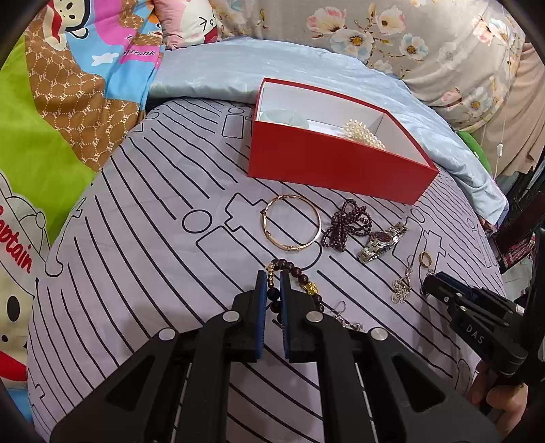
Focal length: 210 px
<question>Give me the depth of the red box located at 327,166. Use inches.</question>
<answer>The red box located at 327,166 sits about 8.0 inches away.</answer>
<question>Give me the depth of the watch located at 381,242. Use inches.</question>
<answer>The watch located at 381,242 sits about 7.3 inches away.</answer>
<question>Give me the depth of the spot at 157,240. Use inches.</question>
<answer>The spot at 157,240 sits about 6.0 inches away.</answer>
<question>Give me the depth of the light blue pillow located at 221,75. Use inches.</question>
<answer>The light blue pillow located at 221,75 sits about 12.9 inches away.</answer>
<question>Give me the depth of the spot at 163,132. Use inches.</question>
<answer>The spot at 163,132 sits about 9.6 inches away.</answer>
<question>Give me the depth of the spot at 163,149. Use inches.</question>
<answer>The spot at 163,149 sits about 8.6 inches away.</answer>
